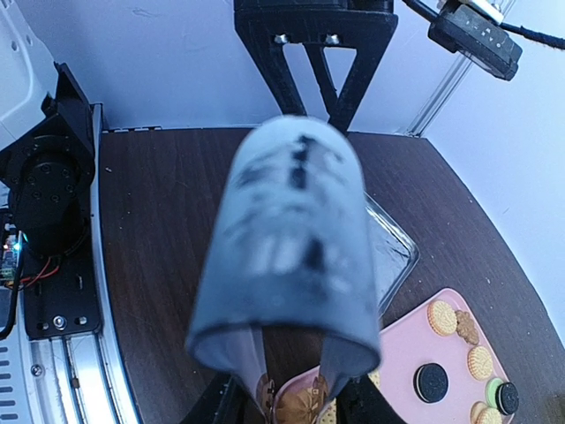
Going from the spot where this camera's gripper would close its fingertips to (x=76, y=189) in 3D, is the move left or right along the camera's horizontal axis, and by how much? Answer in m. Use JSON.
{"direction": "left", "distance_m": 0.141}

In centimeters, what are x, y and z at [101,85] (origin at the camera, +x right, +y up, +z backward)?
(-25.6, 17.2, -33.6)

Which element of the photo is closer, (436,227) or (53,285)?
(53,285)

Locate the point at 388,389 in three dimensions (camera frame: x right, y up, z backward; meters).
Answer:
(0.102, -0.180, -0.251)

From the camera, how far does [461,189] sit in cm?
59.0

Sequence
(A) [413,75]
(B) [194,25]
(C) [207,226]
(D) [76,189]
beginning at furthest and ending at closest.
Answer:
(A) [413,75] > (B) [194,25] > (C) [207,226] > (D) [76,189]

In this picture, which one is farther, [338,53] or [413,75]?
[413,75]

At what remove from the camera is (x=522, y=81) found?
1.549 ft

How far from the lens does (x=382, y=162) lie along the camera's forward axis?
1.701 feet

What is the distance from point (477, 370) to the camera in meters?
0.287

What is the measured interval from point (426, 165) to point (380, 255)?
0.325 meters

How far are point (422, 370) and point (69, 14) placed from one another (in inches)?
22.57

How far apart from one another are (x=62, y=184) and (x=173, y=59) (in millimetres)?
279

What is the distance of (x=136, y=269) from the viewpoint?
0.806 feet

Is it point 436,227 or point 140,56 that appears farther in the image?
point 436,227

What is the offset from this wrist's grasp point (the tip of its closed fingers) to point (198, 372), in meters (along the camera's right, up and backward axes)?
(-0.074, -0.077, -0.120)

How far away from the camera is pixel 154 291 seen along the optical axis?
0.790 ft

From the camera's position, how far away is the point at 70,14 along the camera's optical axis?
23.8cm

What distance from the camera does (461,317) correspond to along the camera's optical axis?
0.333m

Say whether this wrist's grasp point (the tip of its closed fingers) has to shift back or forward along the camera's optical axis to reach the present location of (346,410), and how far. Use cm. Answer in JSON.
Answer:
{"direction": "back", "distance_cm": 2.6}

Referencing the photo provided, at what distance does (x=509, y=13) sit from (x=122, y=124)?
0.824 m

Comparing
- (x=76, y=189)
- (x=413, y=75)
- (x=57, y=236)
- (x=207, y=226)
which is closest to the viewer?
(x=76, y=189)

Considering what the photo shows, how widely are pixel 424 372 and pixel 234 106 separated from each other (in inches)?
18.05

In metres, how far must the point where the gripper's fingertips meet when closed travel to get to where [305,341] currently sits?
0.184

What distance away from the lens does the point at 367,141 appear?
54.5 centimetres

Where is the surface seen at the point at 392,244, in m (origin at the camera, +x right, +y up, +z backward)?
(0.142, -0.047, -0.386)

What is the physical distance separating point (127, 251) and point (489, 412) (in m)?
0.439
